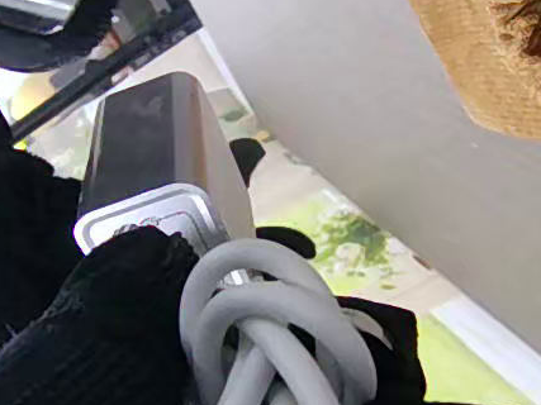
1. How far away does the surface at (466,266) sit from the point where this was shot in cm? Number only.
58.0
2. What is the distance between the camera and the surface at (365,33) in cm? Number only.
48.7
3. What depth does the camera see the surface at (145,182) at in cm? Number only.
12.2
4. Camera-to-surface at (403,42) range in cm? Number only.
44.3
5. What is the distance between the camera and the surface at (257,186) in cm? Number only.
88.2
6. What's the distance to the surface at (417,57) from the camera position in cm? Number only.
44.1
